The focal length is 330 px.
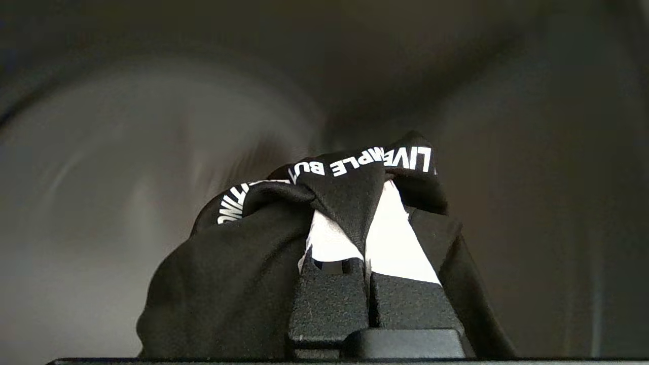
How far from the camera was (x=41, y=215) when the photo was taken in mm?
532

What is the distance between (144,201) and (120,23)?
0.970ft

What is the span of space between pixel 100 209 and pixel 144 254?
0.109 metres

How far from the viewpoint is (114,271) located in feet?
1.902

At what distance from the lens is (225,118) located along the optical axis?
1.961 feet

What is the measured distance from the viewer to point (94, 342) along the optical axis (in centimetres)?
55.9

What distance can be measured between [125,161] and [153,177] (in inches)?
2.00

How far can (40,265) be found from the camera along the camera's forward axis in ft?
1.745

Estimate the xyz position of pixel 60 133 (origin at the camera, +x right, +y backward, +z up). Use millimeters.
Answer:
(-428, -525, 80)

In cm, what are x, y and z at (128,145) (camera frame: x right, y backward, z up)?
(-34.1, -56.6, 6.6)

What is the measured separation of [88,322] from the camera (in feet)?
1.833

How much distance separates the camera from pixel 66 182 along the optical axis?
1.787ft

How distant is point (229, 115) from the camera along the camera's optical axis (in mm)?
598

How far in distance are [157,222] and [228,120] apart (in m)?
0.230
